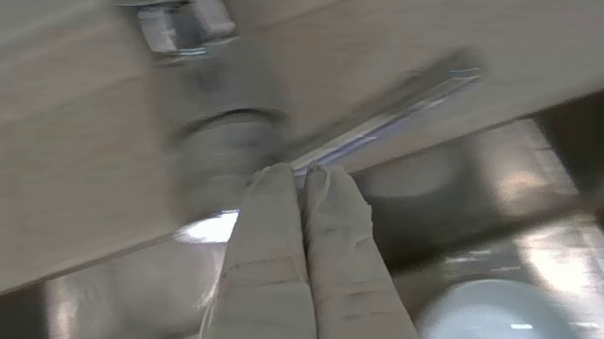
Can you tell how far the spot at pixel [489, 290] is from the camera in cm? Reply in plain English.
The camera is separated from the spot at pixel [489, 290] by 39.8 centimetres.
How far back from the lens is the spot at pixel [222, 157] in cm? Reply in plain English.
The distance from the camera to the spot at pixel [222, 157] comes out to 17.6 centimetres.
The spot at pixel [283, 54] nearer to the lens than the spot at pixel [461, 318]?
Yes
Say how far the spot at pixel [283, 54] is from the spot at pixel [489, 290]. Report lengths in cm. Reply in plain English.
The segment joining the spot at pixel [283, 54] and the spot at pixel [489, 290] has a length of 24.4 centimetres.
